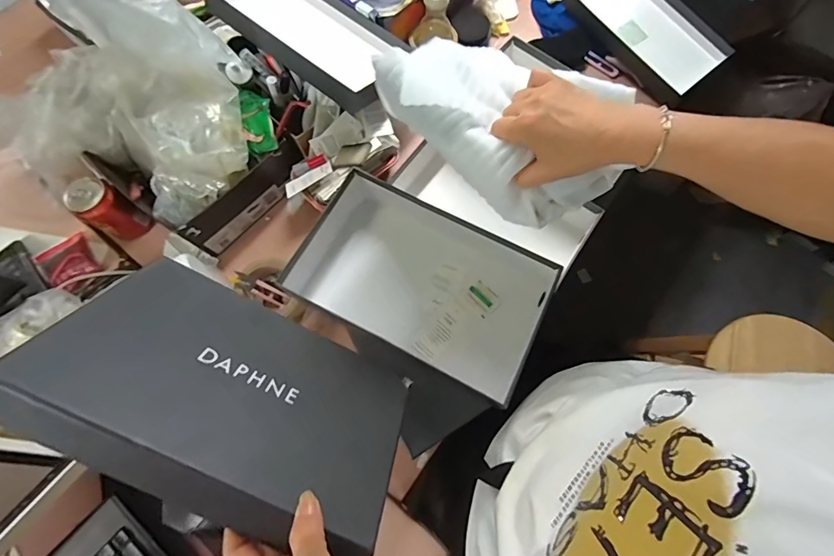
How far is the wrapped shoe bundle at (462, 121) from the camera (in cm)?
43.7
